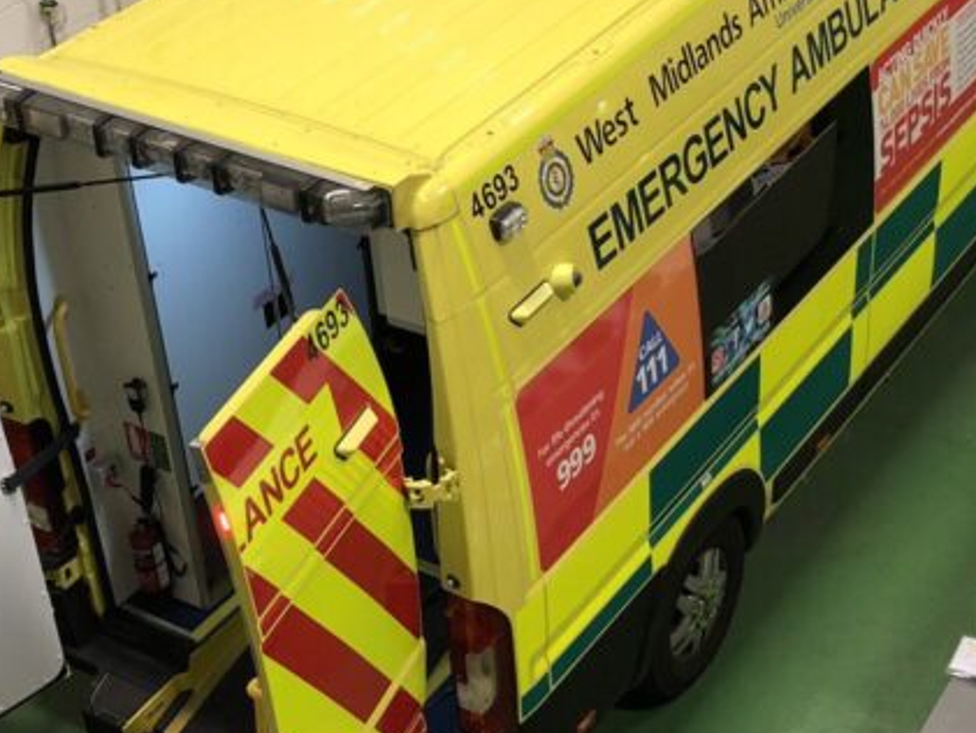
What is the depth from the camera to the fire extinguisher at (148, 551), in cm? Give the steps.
Opposite edges: (141, 517), (155, 595)
Real size parallel to the image plane ≈ 24.4 cm
Apparent size = sqrt((155 - 141)^2 + (595 - 517)^2) = 79 px
Focal length ≈ 1900 px
Distance from the camera = focal length * real size / apparent size = 1900 * 24.4 / 79 = 586.8 cm
